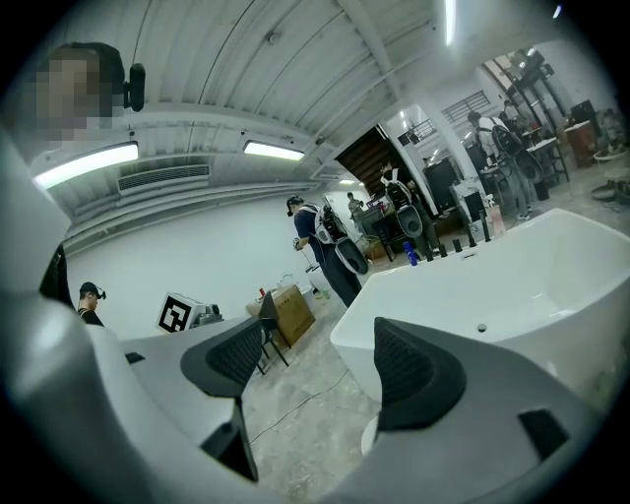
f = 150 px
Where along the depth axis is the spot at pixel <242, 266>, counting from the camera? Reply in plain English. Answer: The spot at pixel <242, 266> appears at a camera distance of 2.38 m.
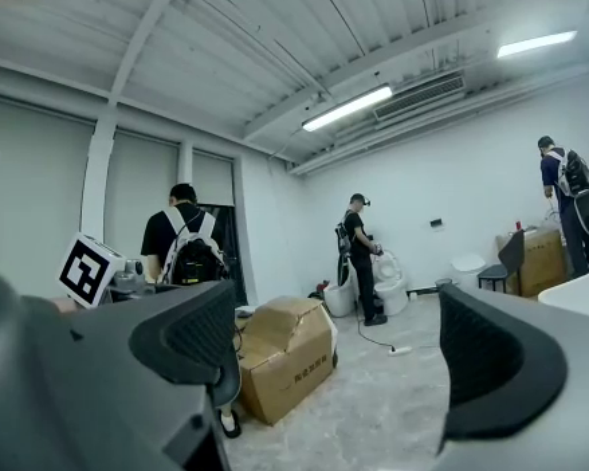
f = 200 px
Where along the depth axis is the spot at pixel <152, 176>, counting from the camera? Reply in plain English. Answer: The spot at pixel <152, 176> appears at a camera distance of 2.09 m.
